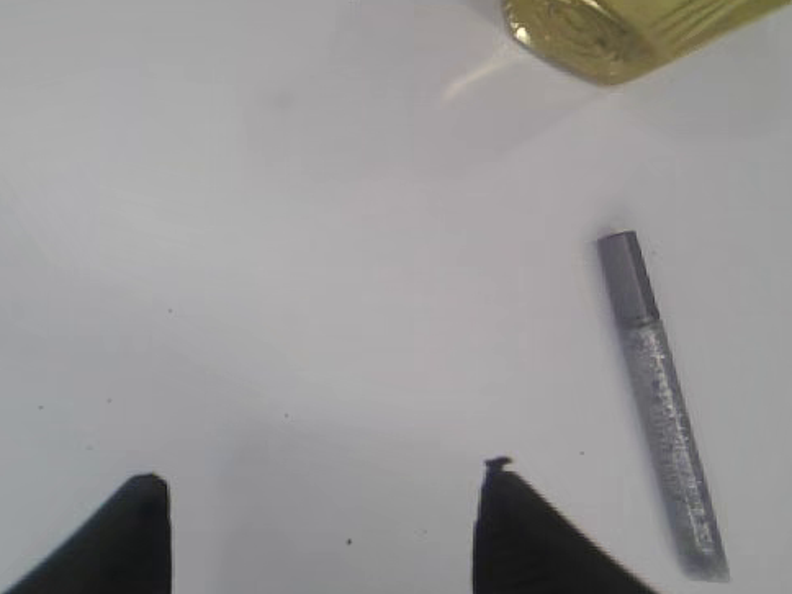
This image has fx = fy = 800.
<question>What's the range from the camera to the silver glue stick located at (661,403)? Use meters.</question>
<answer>Around 0.280 m.</answer>
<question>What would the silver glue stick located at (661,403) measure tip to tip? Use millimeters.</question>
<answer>About 125 mm.</answer>
